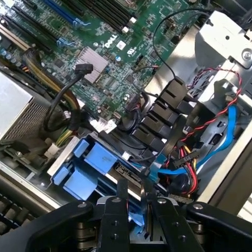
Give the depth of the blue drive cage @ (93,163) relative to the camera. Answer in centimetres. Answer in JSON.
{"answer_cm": 20.0}
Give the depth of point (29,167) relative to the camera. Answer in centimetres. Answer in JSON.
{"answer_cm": 20.4}
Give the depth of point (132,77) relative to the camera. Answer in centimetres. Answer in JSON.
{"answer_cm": 35.0}
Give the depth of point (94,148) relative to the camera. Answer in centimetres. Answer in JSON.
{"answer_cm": 20.1}
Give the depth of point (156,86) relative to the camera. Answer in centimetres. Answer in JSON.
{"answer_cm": 36.6}
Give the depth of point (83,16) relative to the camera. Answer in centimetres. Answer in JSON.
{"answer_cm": 34.1}
